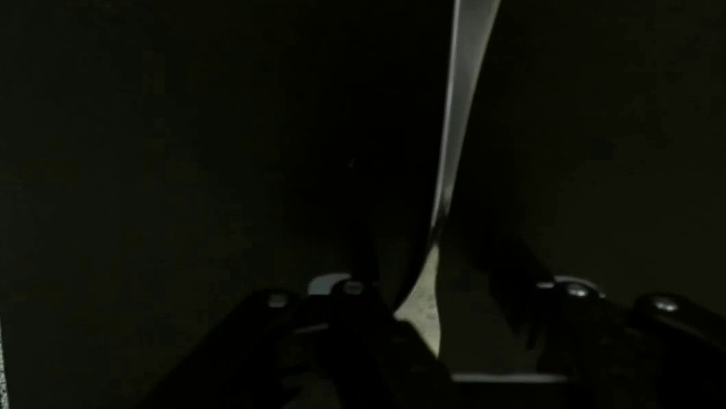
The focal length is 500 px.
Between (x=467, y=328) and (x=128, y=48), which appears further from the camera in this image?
(x=467, y=328)

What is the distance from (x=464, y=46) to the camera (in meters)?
0.154

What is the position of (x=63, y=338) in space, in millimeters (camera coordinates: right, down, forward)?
(-110, 49, 178)

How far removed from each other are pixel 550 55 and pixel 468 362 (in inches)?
4.40

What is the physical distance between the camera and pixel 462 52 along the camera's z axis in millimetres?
155

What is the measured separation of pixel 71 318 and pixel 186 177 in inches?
2.75

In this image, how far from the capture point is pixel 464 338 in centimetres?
18.6

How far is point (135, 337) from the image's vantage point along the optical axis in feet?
0.590

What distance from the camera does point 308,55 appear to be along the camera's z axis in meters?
0.154

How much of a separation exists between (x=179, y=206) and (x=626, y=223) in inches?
6.00

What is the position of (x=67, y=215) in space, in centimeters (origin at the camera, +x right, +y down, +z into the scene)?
(-10.0, 0.4, 16.5)

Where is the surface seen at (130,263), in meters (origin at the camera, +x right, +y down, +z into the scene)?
(-0.081, 0.021, 0.171)

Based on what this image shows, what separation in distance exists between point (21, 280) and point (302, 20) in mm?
132

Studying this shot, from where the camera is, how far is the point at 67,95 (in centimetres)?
15.4

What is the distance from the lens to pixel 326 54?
15.4cm

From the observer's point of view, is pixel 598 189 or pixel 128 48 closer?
pixel 128 48

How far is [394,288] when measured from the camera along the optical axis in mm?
180

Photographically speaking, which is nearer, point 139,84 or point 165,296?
point 139,84

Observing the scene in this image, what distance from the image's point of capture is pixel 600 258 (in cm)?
17.9

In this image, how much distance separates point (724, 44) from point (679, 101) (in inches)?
0.79

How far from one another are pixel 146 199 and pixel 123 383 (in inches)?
2.93
